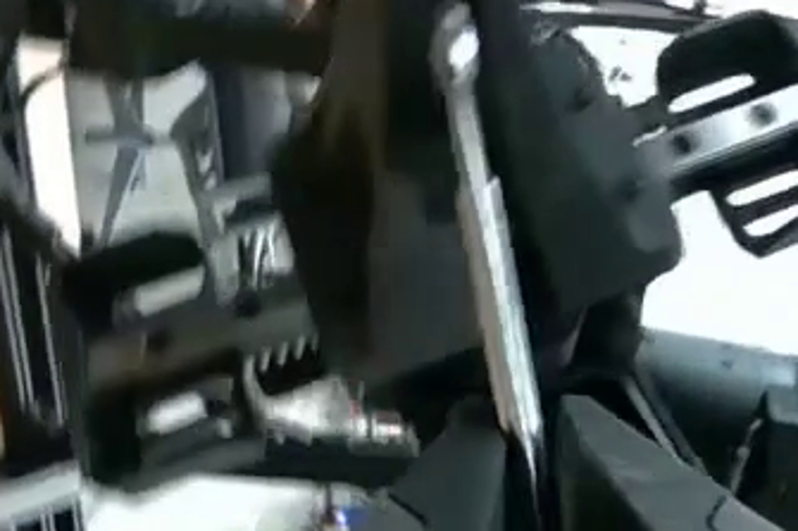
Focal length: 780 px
How much should the hand move in the plane at right angles to the fingers to point right at the silver wrench located at (456, 41)? A rough figure will do.
Answer: 0.01 metres to the left, 0.05 metres up
How far should I advance the hand so its fingertips are level with the silver wrench located at (456, 41)? A rough figure will do.
Answer: roughly 0.02 metres
